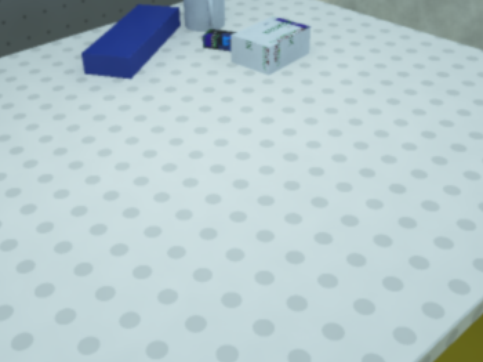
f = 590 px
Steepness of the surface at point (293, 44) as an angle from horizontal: 89 degrees
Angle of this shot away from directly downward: 54 degrees
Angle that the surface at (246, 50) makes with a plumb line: 0 degrees
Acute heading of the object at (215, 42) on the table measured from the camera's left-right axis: 20 degrees
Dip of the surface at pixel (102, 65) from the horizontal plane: 90 degrees
